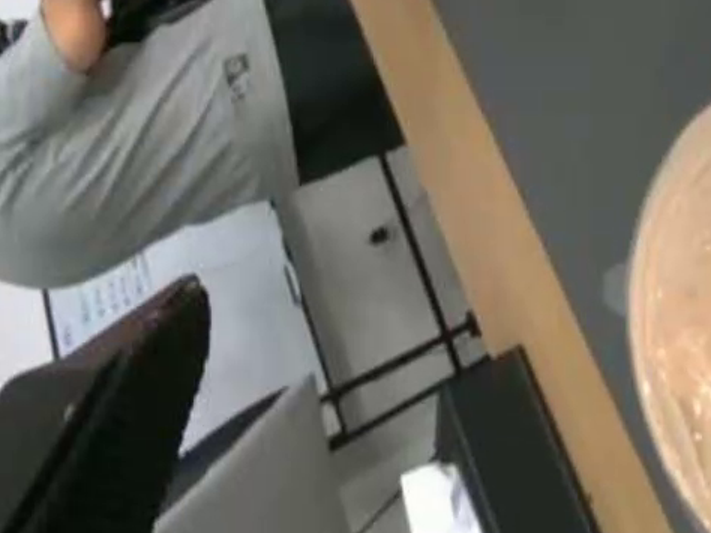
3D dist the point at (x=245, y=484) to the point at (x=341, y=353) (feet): 5.3
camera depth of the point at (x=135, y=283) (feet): 10.3
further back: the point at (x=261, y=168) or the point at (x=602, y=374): point at (x=261, y=168)
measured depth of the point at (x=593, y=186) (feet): 1.7
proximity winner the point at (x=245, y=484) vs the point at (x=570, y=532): point at (x=570, y=532)
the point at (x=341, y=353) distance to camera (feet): 11.2
